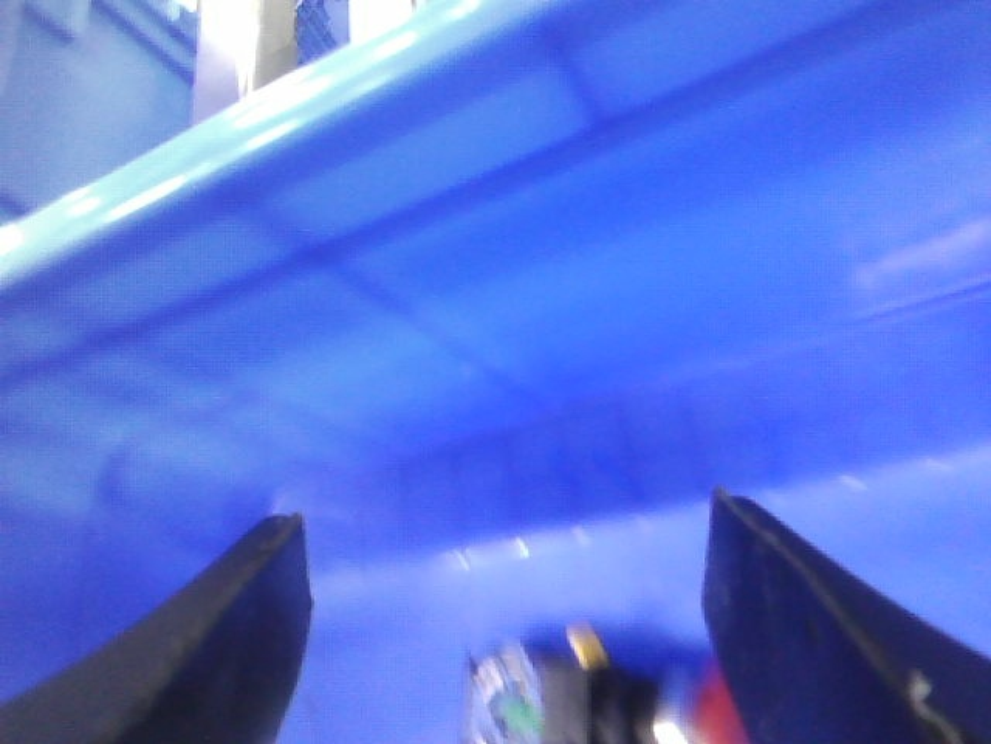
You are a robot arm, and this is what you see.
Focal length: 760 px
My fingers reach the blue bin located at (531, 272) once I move 0.007 m to the right, 0.023 m up and 0.089 m forward.
